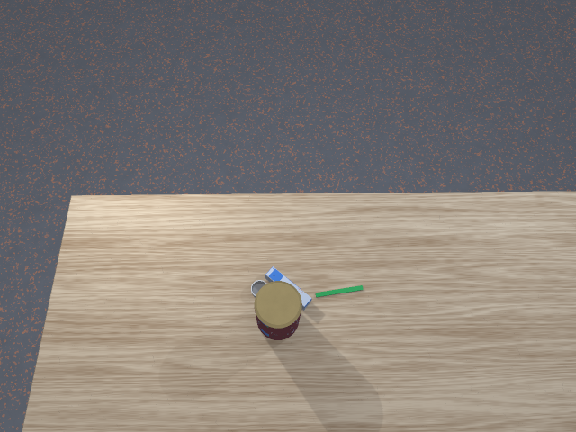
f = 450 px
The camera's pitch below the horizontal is 64 degrees.
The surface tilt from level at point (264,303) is 0 degrees.
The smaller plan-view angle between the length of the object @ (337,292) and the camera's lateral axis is 10 degrees.
